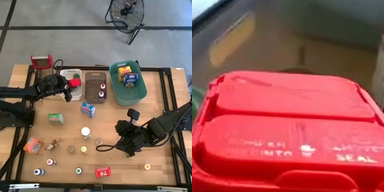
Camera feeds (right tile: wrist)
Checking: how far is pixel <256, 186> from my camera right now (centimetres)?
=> 6.5
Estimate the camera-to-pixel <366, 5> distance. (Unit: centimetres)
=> 27.9
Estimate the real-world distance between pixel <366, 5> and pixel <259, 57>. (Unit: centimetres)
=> 8.6
